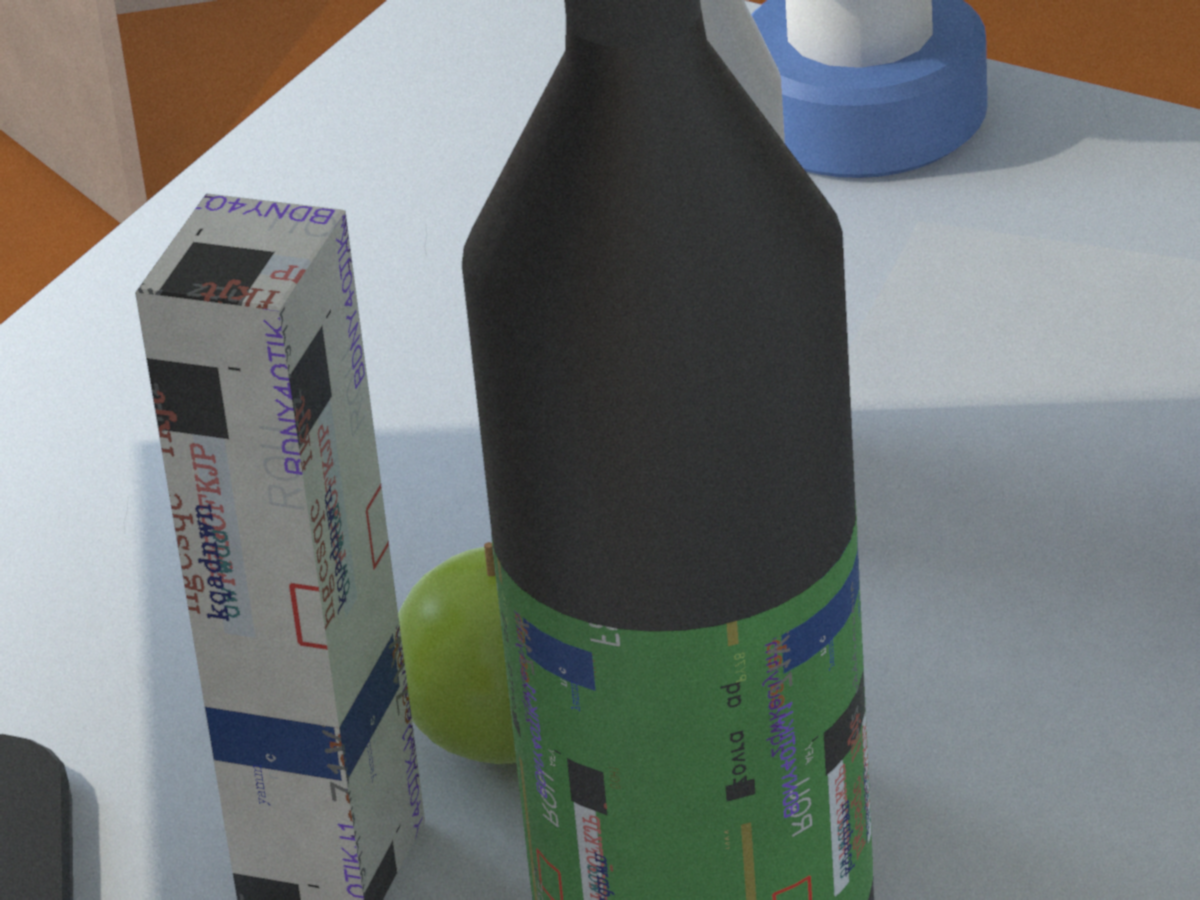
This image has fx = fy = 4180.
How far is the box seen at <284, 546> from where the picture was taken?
By my estimate, the box seen at <284, 546> is 105.2 cm from the camera.
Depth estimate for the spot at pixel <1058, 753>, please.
The spot at pixel <1058, 753> sits 116.3 cm from the camera.
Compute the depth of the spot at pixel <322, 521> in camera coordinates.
The spot at pixel <322, 521> sits 105.3 cm from the camera.
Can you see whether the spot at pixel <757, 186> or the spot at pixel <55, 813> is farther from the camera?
Comparing how far the spot at pixel <757, 186> and the spot at pixel <55, 813> are from the camera, the farther is the spot at pixel <55, 813>.
